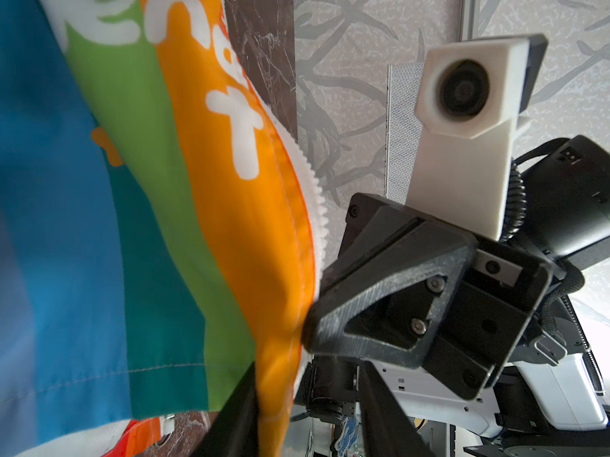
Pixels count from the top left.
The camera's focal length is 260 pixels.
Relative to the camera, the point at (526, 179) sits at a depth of 16.4 cm.
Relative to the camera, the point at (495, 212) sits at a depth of 11.7 cm.
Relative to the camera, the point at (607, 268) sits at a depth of 56.8 cm.
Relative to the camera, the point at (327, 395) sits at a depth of 37.5 cm.
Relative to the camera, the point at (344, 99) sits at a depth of 63.0 cm.
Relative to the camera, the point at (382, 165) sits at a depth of 64.0 cm.
